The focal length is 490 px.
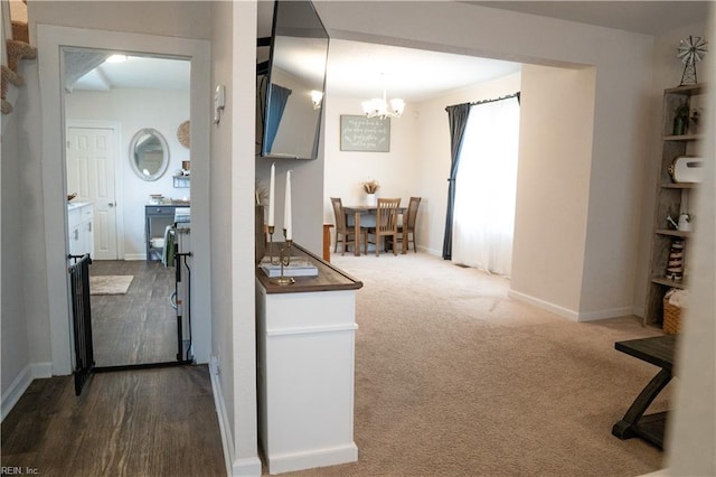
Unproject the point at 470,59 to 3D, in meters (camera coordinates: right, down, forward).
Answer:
(1.20, -1.90, 5.25)

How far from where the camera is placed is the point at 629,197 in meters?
4.32

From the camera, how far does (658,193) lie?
4023mm

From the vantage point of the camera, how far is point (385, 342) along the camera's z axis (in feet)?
12.0

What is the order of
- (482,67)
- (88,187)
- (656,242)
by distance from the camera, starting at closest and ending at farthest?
1. (656,242)
2. (482,67)
3. (88,187)

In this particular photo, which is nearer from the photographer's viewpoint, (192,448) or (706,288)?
(706,288)

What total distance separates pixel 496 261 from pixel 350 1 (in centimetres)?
406

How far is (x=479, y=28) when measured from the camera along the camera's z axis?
11.7 ft

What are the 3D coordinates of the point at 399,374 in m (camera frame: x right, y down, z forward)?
(0.26, 0.84, 3.05)

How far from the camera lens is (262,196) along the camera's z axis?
2.76m

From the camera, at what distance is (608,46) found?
4.06 metres

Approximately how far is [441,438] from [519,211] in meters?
3.10

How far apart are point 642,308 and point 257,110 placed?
3712mm

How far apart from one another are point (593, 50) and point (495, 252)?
115 inches

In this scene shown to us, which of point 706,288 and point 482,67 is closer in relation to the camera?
point 706,288

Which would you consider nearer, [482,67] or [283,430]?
[283,430]

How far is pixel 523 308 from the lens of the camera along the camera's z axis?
4.62 meters

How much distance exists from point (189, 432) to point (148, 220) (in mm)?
5070

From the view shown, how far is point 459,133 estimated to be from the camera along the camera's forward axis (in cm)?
698

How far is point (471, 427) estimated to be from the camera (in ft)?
7.91

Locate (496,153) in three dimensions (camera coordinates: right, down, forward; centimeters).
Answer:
(178, -109, 635)

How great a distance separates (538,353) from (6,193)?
11.1 feet

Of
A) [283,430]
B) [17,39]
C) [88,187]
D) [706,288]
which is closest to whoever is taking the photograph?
[706,288]
